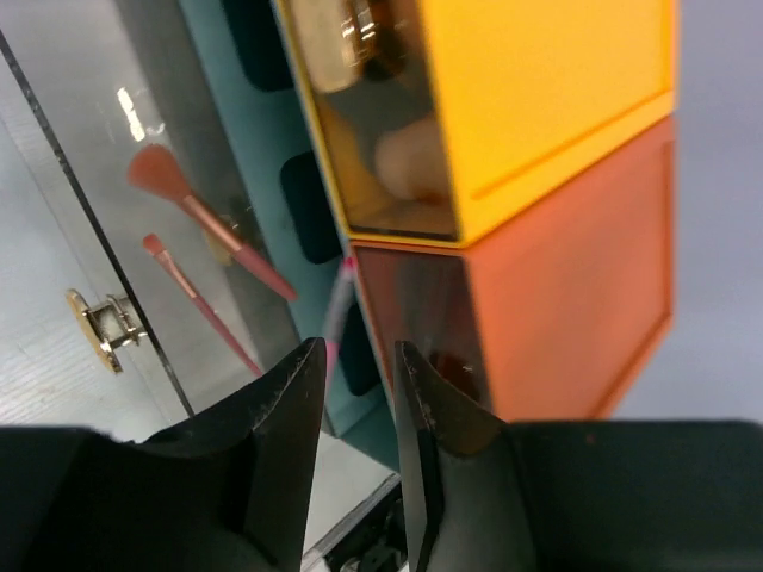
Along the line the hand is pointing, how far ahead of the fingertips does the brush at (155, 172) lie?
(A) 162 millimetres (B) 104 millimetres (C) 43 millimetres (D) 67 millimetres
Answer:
B
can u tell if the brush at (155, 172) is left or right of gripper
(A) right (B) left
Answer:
B
